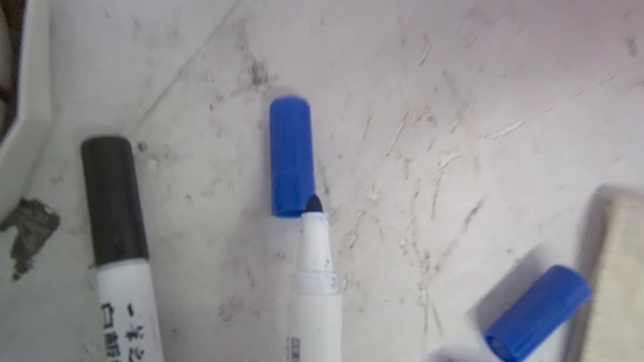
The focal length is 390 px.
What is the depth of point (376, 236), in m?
0.129
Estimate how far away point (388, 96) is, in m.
0.139
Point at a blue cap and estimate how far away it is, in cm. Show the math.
Location: (291, 157)
Edges: (289, 95), (294, 217)
Span in the image = √((294 - 289)² + (217 - 95)²) = 122 px
Actual span ≈ 3.6 cm
Distance = focal length · actual span / span in the image = 390 · 3.6 / 122 = 11.5 cm
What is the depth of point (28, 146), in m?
0.110
